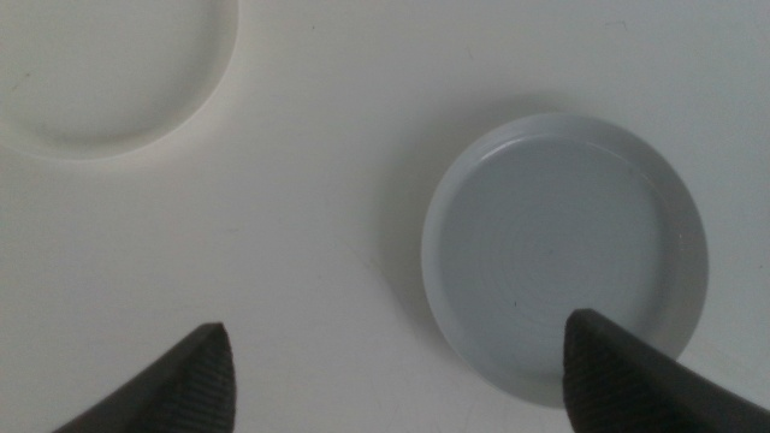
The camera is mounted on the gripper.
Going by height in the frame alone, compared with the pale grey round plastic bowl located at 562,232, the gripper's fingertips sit lower.
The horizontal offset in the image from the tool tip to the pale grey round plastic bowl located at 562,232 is 0.11 m right.
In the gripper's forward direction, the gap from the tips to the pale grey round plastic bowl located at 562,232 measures 0.22 m.
